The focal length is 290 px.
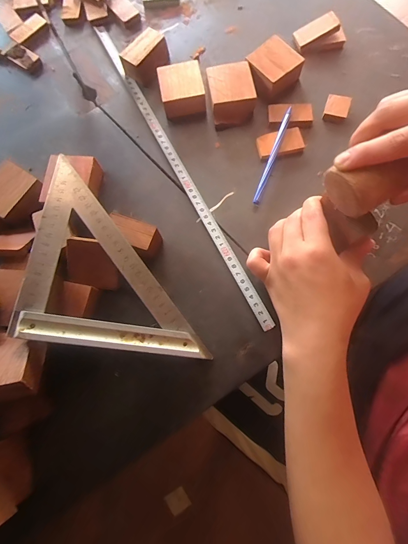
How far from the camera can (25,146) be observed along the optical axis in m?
0.388

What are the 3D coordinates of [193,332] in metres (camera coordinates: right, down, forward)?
(-0.011, 0.064, 0.311)

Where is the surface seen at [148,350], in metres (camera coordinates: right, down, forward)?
(-0.054, 0.076, 0.284)

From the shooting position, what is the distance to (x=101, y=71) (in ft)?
1.368

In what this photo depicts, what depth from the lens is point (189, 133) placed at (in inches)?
15.13

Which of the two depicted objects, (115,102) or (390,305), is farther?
(390,305)

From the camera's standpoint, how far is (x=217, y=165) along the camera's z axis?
1.214 feet

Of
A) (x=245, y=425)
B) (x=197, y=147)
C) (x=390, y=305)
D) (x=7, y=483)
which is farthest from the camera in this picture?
(x=390, y=305)

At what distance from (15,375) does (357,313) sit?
0.295m

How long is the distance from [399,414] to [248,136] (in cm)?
38.3

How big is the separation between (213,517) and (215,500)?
0.061 metres

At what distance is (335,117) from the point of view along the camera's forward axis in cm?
36.9

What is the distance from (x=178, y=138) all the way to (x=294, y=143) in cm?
14.8

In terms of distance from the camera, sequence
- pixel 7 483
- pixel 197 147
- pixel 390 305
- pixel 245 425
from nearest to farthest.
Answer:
1. pixel 7 483
2. pixel 197 147
3. pixel 245 425
4. pixel 390 305

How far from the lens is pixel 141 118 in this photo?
39.1cm

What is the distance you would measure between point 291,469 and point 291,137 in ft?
1.194

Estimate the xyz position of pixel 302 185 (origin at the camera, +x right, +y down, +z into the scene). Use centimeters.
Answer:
(12.1, -10.7, 35.9)

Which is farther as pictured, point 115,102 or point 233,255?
point 115,102

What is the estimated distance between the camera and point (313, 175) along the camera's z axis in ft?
1.183

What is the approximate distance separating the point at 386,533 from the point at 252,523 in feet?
3.600

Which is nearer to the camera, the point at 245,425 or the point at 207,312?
the point at 207,312

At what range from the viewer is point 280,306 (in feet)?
0.952

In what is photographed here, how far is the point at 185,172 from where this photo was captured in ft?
1.208
